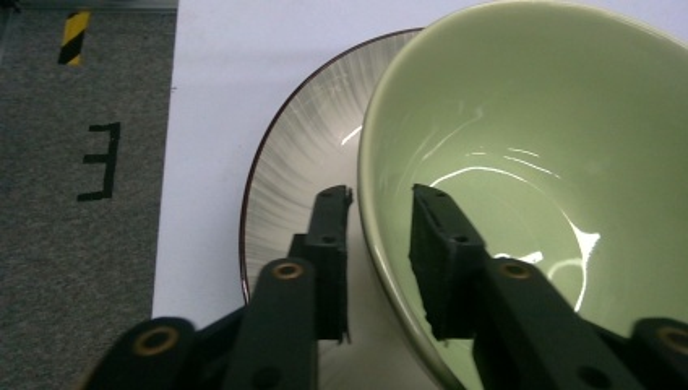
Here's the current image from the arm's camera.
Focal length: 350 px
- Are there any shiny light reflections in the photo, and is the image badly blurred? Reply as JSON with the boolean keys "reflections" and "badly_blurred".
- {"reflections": true, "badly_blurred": false}
- distance camera the spot at pixel [119, 257]
Roughly is fine. Tell me briefly.
- About 75 cm from the camera.
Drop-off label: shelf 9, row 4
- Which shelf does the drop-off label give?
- The label gives shelf 9.
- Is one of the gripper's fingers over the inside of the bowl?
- Yes, it is.
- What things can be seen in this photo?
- There is a green bowl, a plate with a dark rim, a white tabletop, black gripper fingers, and a grey floor with tape markings.
